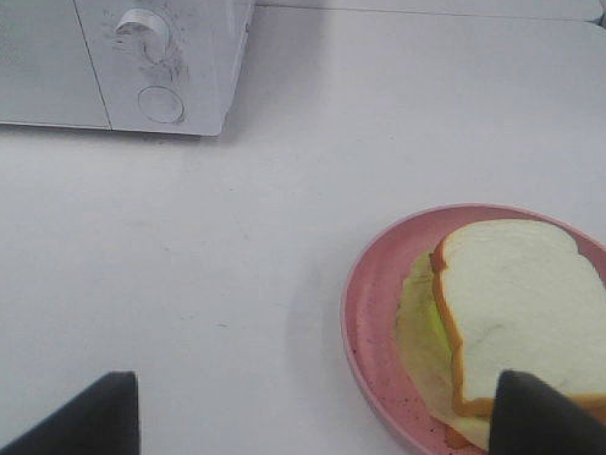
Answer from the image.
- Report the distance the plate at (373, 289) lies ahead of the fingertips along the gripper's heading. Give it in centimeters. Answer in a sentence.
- The fingertips would draw level with the plate at (373, 289) after a forward move of 28.6 cm.
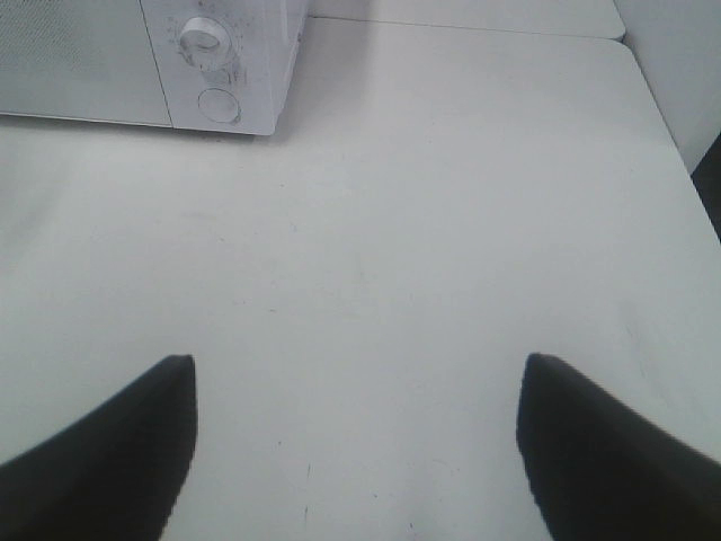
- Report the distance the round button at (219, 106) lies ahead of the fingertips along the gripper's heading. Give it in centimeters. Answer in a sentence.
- The fingertips would draw level with the round button at (219, 106) after a forward move of 40.7 cm.
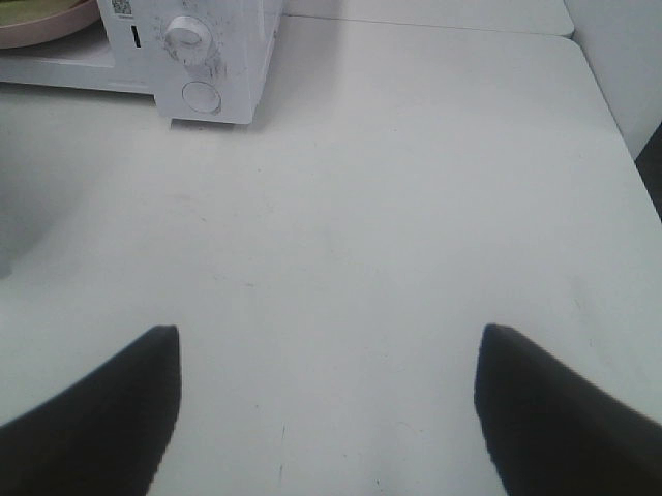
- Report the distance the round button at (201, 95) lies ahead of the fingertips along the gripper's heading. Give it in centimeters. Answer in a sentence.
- The fingertips would draw level with the round button at (201, 95) after a forward move of 40.6 cm.
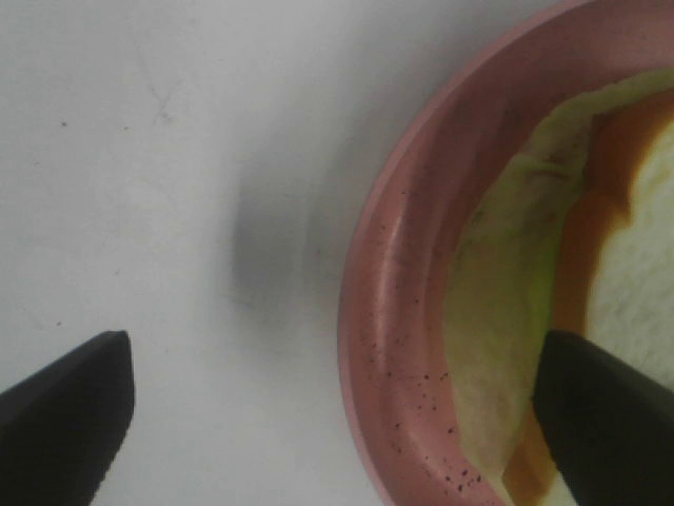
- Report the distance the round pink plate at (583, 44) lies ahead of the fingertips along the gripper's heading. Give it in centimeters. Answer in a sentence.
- The fingertips would draw level with the round pink plate at (583, 44) after a forward move of 7.2 cm.
